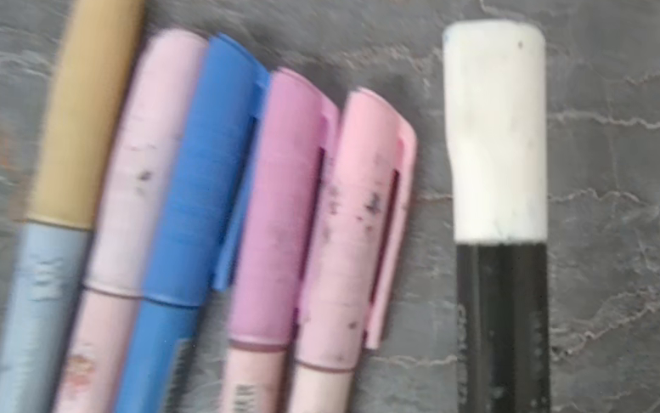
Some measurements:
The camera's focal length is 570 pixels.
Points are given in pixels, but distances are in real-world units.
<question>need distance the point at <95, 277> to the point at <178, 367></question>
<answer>0.026 m</answer>
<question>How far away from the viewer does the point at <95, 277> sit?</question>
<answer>0.149 m</answer>
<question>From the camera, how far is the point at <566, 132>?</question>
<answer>0.127 m</answer>
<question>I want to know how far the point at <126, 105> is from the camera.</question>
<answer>0.161 m</answer>
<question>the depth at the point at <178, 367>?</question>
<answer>0.146 m</answer>
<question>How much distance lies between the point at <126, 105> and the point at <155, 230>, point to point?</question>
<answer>0.032 m</answer>
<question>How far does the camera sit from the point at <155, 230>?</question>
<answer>0.147 m</answer>
